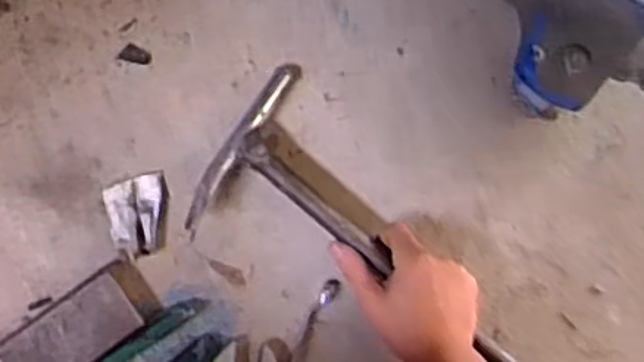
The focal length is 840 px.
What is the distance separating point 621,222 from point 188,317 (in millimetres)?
398

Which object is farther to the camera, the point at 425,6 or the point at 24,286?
the point at 425,6

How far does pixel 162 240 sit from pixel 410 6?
0.985 ft

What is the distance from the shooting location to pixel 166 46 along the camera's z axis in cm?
69.6

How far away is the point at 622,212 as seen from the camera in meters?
0.788

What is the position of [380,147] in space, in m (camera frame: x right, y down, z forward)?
(0.050, -0.029, 0.744)

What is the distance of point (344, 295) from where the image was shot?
72.0cm

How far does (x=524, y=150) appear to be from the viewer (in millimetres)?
772

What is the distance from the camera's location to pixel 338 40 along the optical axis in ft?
2.398

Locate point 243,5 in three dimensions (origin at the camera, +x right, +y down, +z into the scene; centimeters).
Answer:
(-6.7, -15.0, 71.1)

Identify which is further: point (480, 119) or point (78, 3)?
point (480, 119)

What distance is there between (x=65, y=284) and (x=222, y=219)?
0.457ft

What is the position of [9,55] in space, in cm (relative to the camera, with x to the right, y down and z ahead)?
(-25.4, -10.2, 66.1)

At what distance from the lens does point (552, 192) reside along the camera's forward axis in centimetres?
77.5

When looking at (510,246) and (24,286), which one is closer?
(24,286)

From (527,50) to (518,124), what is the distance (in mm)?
103

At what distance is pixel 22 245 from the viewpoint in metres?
0.662

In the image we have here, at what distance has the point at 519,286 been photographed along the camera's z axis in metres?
0.763

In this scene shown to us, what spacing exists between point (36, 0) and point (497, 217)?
1.437 feet

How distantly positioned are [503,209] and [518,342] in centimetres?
11.8

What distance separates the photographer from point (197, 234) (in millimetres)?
699
